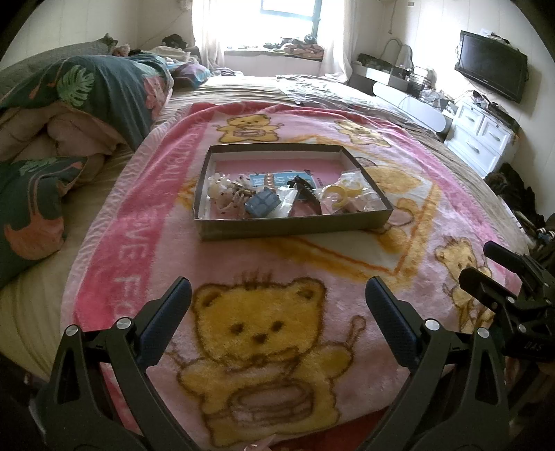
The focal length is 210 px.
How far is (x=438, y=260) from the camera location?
0.284 m

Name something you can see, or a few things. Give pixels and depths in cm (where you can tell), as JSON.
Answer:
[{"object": "white dresser", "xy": [482, 135]}, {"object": "dark floral quilt", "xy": [86, 97]}, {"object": "shallow brown box", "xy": [295, 227], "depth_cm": 29.0}, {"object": "TV", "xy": [492, 66]}, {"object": "black hair clip", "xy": [305, 189], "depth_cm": 34.6}, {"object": "pink bear blanket", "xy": [277, 277], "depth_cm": 25.1}]

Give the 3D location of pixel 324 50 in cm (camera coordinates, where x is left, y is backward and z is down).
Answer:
(-63.8, -216.7, -231.6)

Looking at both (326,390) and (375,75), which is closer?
(326,390)

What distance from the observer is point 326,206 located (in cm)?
30.3

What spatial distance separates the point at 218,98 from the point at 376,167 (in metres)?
0.796

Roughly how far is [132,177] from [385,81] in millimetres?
2534

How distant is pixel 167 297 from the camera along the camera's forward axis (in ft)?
0.287

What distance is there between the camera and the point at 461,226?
36.2 centimetres

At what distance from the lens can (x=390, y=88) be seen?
1.742m

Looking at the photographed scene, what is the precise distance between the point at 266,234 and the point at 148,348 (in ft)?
0.768

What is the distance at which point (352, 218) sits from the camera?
0.298 metres

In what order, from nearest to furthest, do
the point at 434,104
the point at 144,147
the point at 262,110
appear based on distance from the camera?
1. the point at 144,147
2. the point at 262,110
3. the point at 434,104

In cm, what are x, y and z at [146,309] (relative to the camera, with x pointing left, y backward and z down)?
(5.8, -7.6, 3.9)

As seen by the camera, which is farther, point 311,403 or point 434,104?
point 434,104

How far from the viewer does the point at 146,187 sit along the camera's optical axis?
360 millimetres

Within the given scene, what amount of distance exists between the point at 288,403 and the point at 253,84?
1.436 m

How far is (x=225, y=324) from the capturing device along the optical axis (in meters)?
0.201
